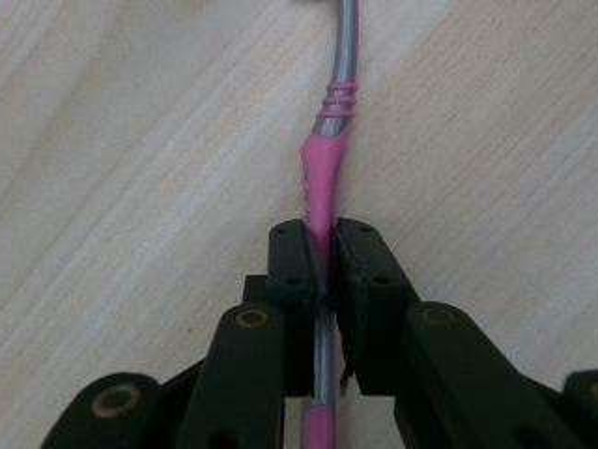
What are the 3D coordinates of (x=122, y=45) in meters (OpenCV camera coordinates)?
(-0.049, -0.050, 0.111)

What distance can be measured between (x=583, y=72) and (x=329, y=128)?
7.1cm

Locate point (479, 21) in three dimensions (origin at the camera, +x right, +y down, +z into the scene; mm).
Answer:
(48, -54, 108)

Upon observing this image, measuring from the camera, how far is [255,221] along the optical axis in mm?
114

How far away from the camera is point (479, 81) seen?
0.109 metres

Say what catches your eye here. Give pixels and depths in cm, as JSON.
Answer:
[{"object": "toothbrush handle", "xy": [322, 188], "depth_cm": 9.5}]

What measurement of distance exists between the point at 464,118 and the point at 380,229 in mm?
37

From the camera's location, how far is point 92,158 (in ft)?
0.373

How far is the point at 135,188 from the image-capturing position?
0.374 ft

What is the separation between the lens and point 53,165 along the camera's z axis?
114 millimetres

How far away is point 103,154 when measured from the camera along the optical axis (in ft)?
0.372

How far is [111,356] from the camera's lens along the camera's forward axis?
0.385 feet

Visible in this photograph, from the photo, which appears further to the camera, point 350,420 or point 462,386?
point 350,420

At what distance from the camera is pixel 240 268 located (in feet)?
0.376

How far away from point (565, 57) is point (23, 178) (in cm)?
15.4

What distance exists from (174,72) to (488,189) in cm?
9.2

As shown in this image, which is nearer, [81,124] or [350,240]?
[350,240]

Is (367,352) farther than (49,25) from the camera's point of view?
No
